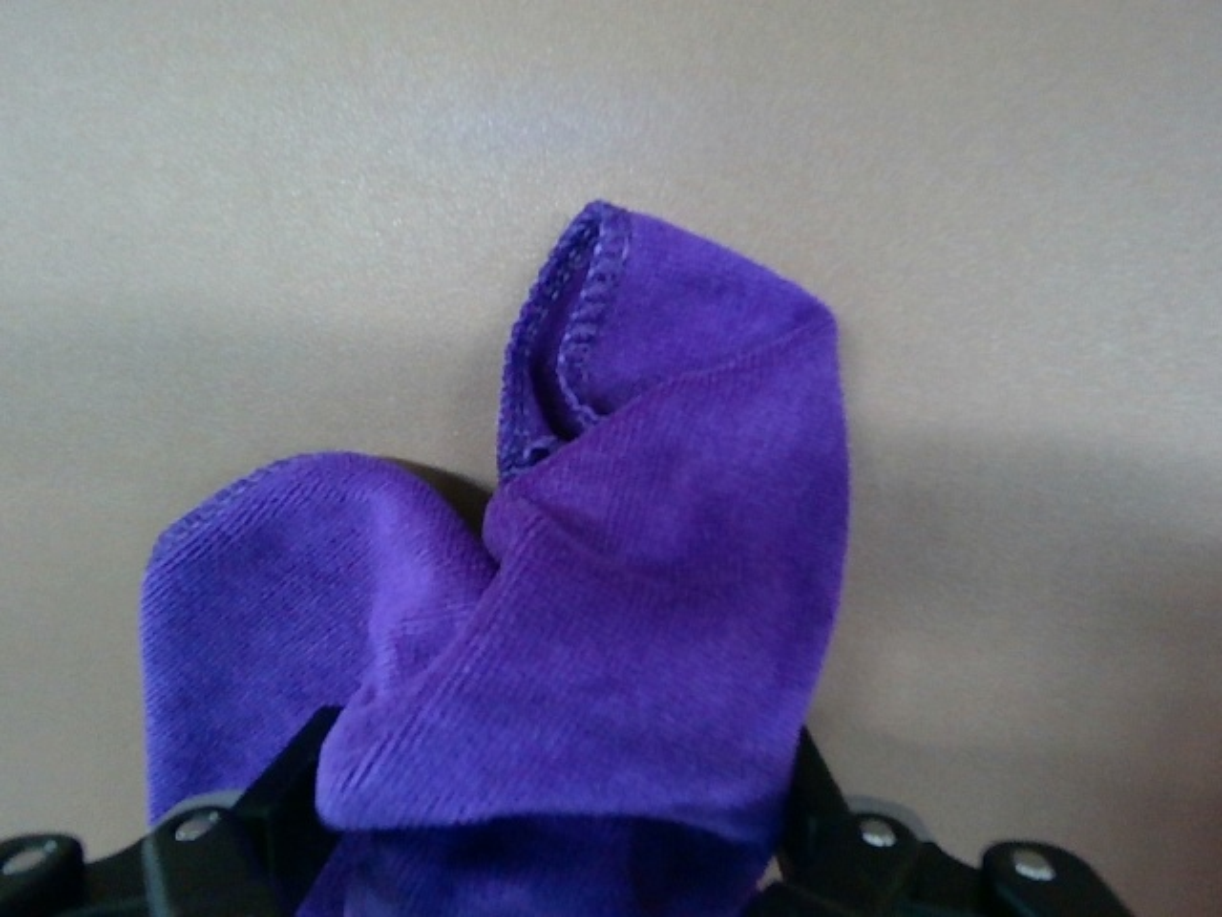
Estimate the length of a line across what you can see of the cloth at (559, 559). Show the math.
Physical size ≈ 13.1 cm
Edge pixels: (153, 559), (842, 559)
Apparent size = 842 - 153 = 689 px
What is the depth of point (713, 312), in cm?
13.1
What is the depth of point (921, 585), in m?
0.144
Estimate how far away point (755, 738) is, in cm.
11.4
